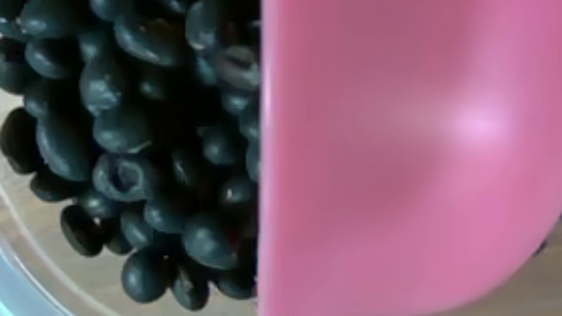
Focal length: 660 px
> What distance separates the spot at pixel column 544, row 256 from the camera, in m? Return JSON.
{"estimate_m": 0.152}
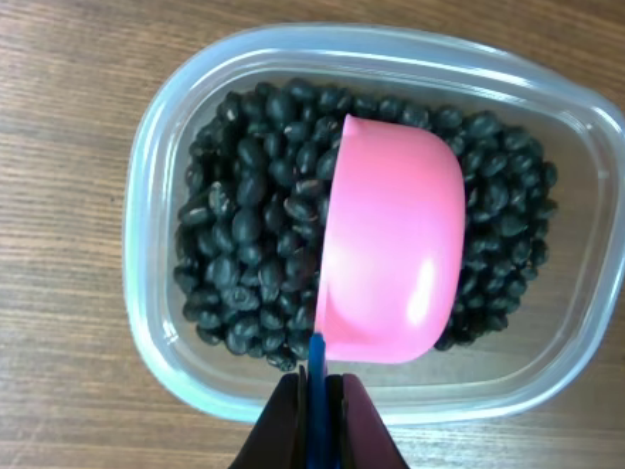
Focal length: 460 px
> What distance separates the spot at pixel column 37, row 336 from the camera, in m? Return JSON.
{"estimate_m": 0.197}
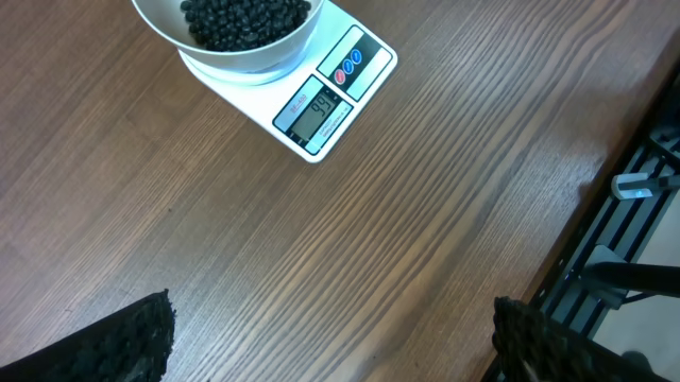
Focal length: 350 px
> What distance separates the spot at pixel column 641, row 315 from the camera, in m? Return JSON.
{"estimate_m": 0.345}
